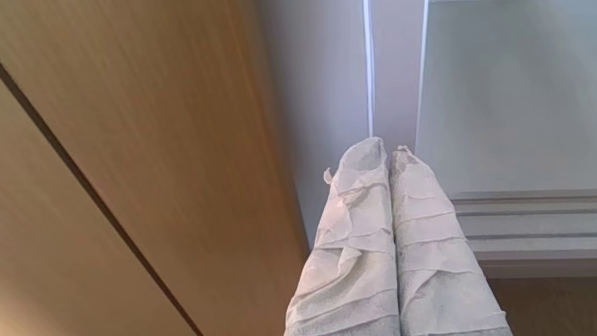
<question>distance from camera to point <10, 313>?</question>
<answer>52.7 centimetres</answer>
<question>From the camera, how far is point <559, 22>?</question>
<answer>99.7 centimetres</answer>
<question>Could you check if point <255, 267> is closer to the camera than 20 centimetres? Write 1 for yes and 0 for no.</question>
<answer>0</answer>
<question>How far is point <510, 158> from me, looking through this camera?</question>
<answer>82.2 centimetres</answer>
